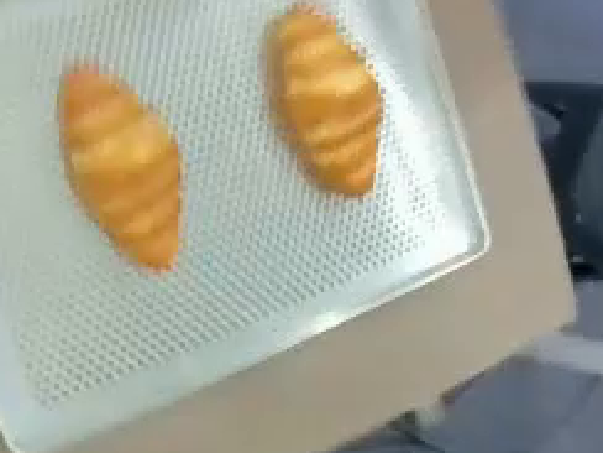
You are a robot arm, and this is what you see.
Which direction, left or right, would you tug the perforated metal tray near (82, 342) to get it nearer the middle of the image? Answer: Right
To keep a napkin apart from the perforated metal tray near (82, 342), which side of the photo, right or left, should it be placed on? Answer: Right
